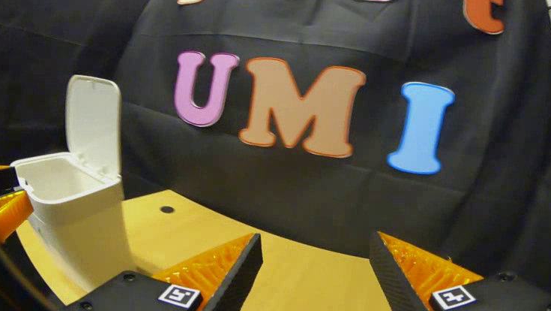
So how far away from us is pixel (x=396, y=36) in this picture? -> About 632 mm from the camera.
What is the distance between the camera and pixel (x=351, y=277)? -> Approximately 624 mm.
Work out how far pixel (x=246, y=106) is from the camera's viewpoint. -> Pixel (x=246, y=106) sits about 814 mm away.
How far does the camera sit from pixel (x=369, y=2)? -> Pixel (x=369, y=2) sits about 640 mm away.
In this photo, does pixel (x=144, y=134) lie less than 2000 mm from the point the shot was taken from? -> yes
